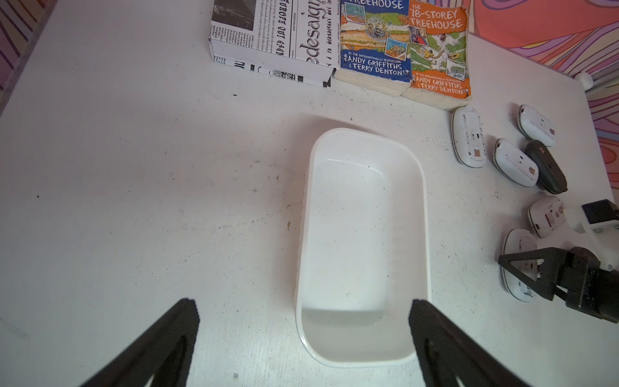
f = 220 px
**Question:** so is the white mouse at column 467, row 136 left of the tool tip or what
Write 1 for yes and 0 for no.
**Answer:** 0

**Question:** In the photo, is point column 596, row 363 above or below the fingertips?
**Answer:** below

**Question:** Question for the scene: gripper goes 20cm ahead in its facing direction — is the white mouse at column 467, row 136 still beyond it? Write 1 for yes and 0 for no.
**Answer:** 1

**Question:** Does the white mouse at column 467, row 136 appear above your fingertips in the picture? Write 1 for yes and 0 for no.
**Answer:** 1

